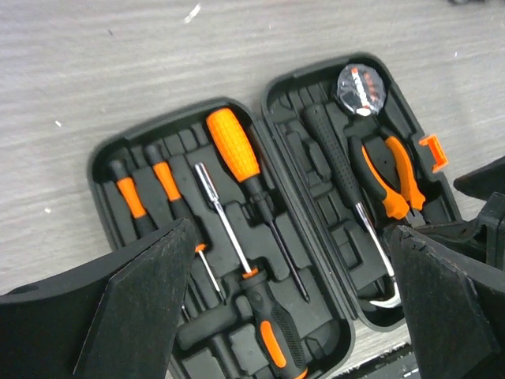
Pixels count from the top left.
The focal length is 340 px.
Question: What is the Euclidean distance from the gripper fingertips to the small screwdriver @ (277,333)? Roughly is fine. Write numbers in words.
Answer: one hundred sixty millimetres

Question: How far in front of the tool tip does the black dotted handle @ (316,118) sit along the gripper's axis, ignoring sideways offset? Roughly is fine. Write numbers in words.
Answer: one hundred eighty-two millimetres

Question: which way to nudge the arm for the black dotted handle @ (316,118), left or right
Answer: right

